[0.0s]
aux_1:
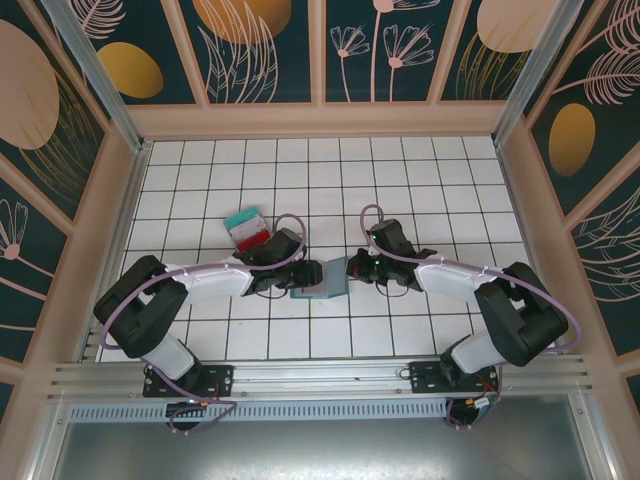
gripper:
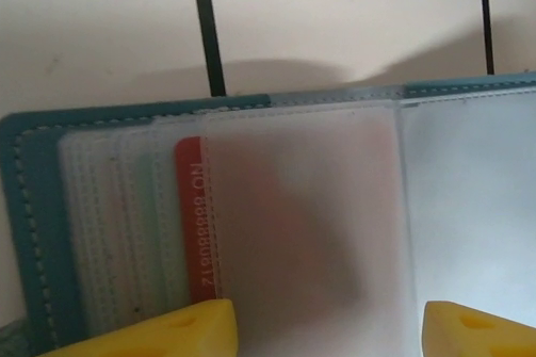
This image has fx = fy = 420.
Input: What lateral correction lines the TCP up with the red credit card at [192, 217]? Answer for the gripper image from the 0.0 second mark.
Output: Looks like 0.029 m left.
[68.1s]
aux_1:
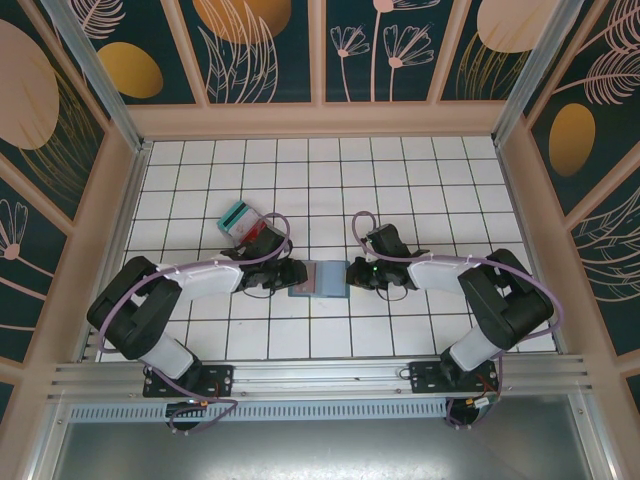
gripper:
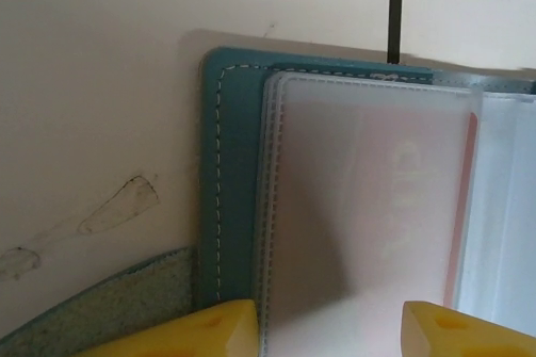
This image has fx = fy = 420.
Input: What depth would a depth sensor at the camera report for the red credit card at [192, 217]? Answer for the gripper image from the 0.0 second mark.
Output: That's 0.090 m.
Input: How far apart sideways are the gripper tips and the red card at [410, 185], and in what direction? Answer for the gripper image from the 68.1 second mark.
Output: Should be 0.020 m right.
